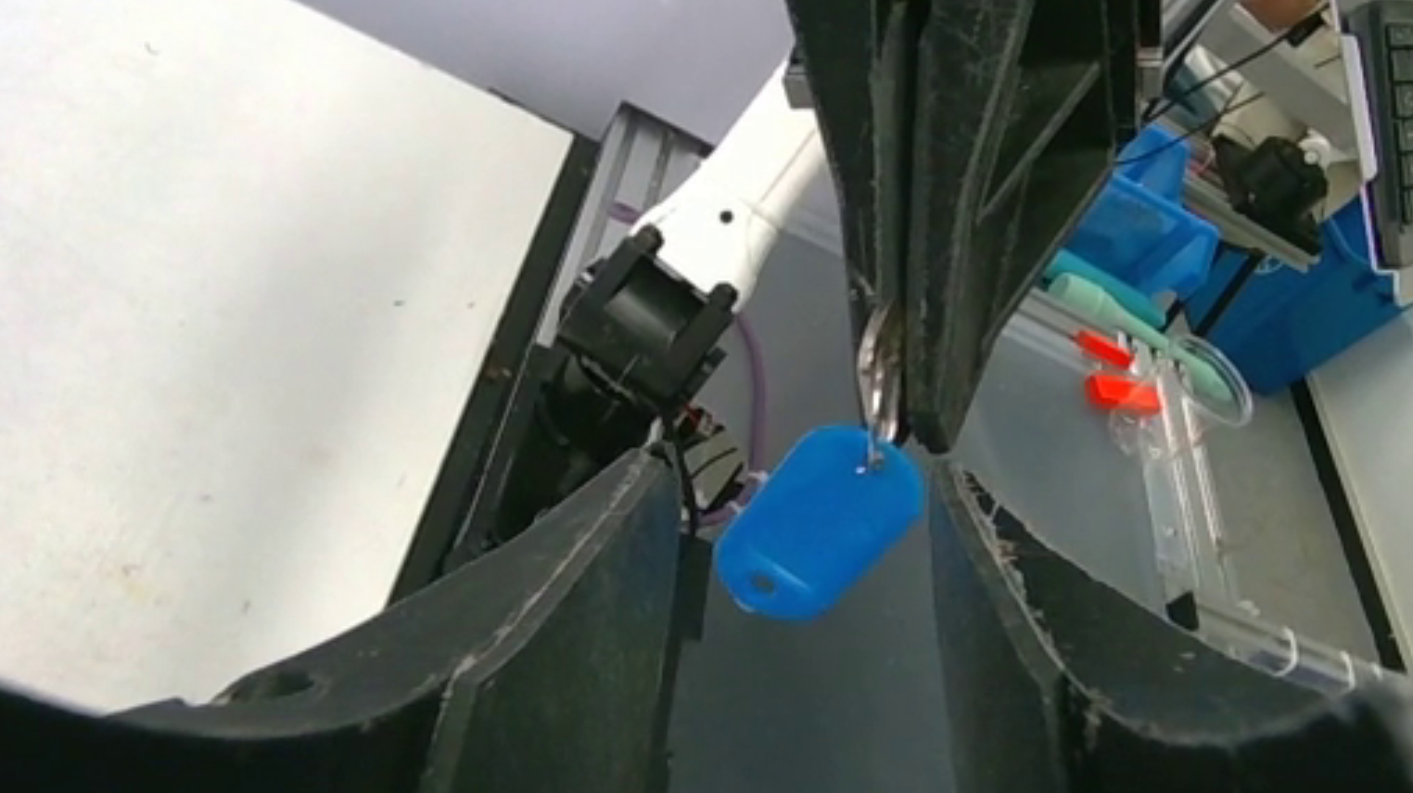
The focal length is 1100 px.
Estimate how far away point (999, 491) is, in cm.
81.2
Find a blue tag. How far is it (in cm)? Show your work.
Location: (824, 516)
Edge pixels: (772, 479), (864, 571)
Span in the image = √((864 - 772)² + (571 - 479)²) = 130 px
Real span ≈ 2.1 cm
Depth = focal length · real span / span in the image = 1100 · 2.1 / 130 = 17.8 cm
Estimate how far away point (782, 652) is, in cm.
62.3
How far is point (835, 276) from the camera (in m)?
0.859
